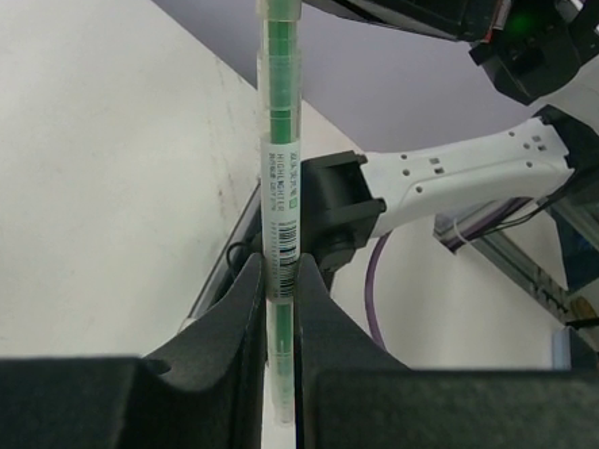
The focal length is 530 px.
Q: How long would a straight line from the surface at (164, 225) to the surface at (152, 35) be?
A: Looks like 0.264 m.
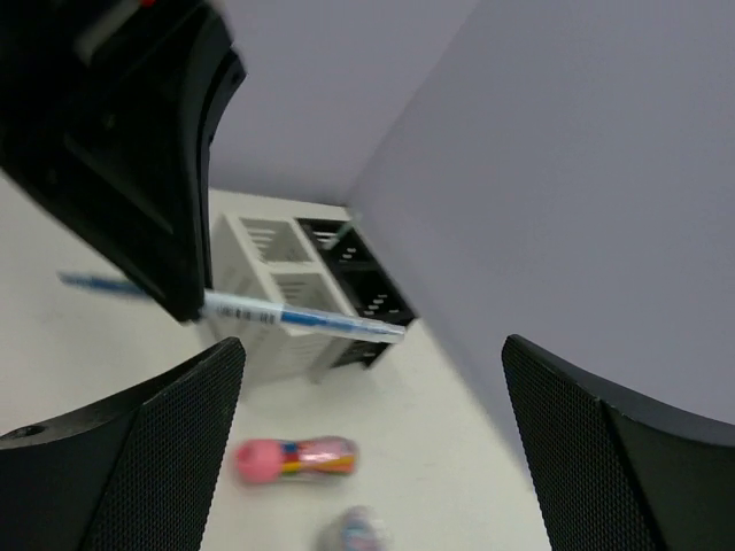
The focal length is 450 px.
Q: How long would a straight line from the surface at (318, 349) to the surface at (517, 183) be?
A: Looks like 0.468 m.
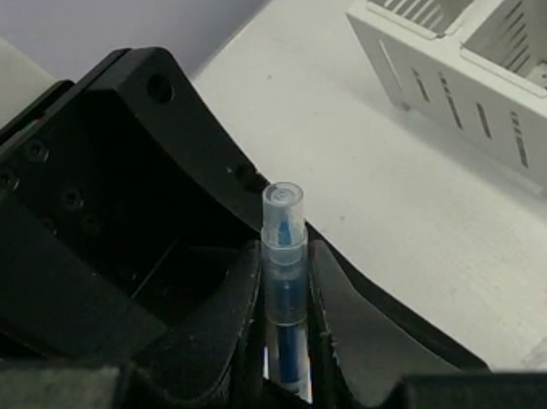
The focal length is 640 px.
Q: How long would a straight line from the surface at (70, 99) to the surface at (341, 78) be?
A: Looks like 0.491 m.
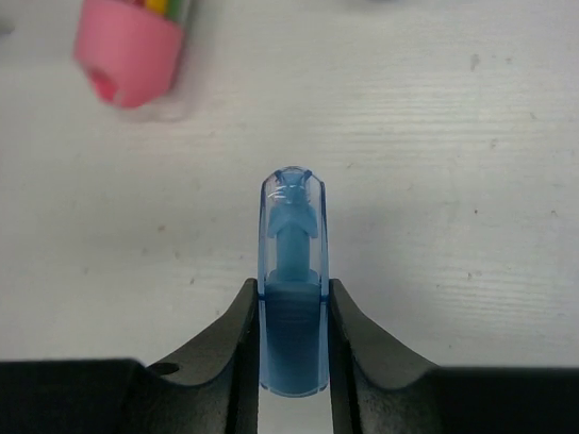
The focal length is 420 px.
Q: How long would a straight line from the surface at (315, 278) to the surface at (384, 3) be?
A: Looks like 0.136 m.
